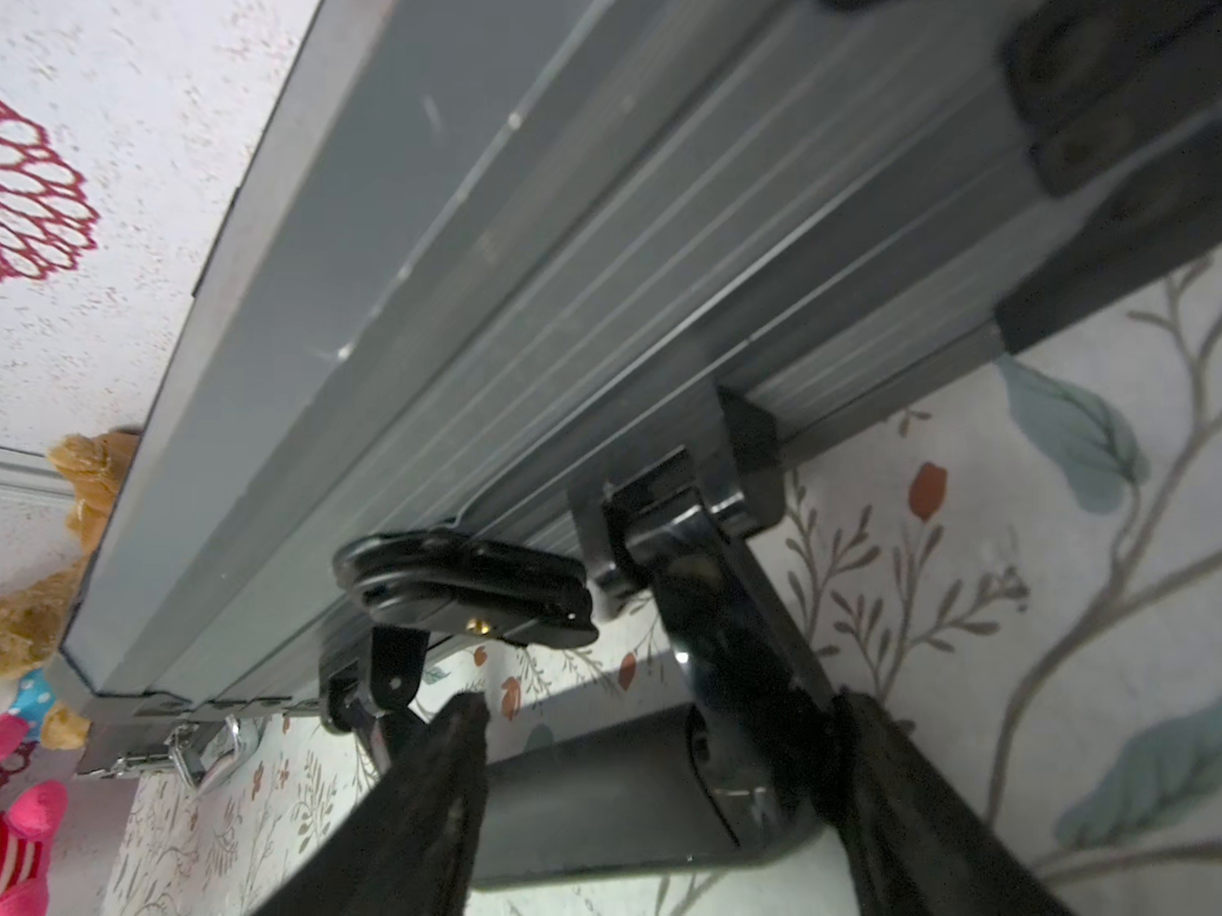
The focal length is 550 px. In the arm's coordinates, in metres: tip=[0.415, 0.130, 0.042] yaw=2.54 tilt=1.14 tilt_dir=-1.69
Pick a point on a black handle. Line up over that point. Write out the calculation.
Black handle: pixel (628, 794)
Where the gripper would land: (677, 728)
Offset right in the image ~ -0.014 m
Offset up in the image ~ -0.011 m
Image right, in the arm's axes = (cos(yaw), sin(yaw)) = (cos(2.54), sin(2.54)) = (-0.824, 0.566)
Image up, in the arm's axes = (-sin(yaw), cos(yaw)) = (-0.566, -0.824)
Move = offset right * image right + offset up * image up = -0.014 * (-0.824, 0.566) + (-0.011) * (-0.566, -0.824) = (0.018, 0.001) m
Target = tip + move = (0.415, 0.130) + (0.018, 0.001) = (0.433, 0.131) m
Length of the move = sqrt(0.018**2 + 0.001**2) = 0.018 m
Already lined up (within 0.02 m)? 0.018 < 0.02, so yes
